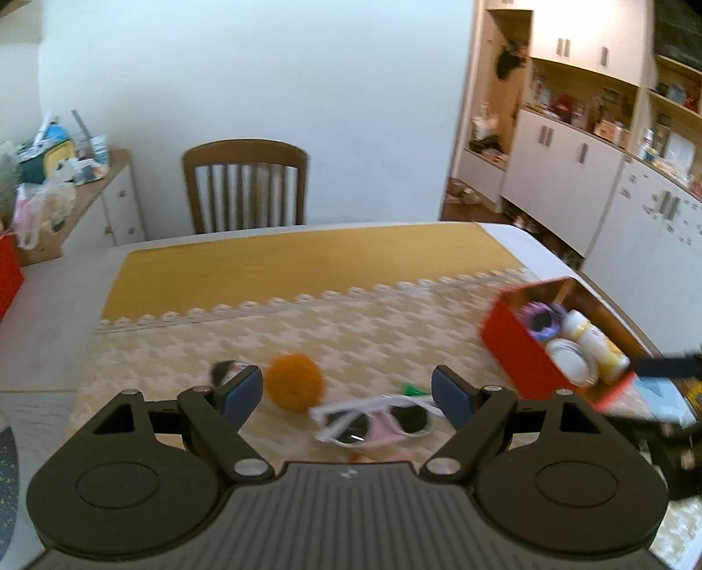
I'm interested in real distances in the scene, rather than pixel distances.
Work out how far the spot at (546, 106) is from the spot at (586, 190).

86 cm

Tell me how far into the scene the spot at (154, 105) sits, measured from the camera.

81 cm

Compute the depth of the spot at (581, 262) in camera coordinates.

187 cm

Guess how far the spot at (70, 279) is from the lens.

40 cm

Report the depth value at the spot at (305, 46).

86 cm

Would the spot at (586, 190) be more than 95 cm from the camera in this shot?

Yes

